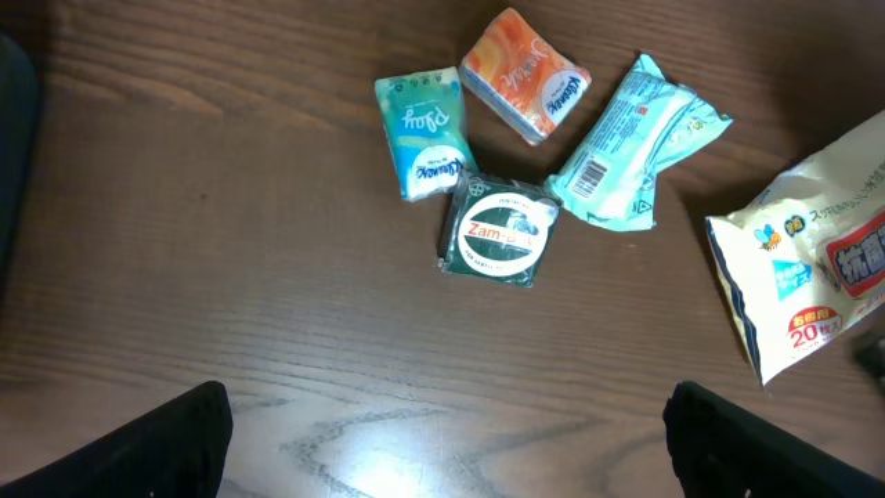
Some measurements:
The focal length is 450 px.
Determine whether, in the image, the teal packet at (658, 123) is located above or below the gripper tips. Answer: Above
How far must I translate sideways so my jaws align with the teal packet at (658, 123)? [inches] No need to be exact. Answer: Right by 5 inches
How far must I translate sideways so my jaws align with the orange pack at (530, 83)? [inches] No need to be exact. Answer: Right by 2 inches
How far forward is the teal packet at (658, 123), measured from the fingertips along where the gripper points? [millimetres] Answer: Approximately 226 millimetres
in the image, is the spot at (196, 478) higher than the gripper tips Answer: No
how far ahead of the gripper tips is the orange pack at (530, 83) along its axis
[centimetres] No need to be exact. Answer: Approximately 23 centimetres
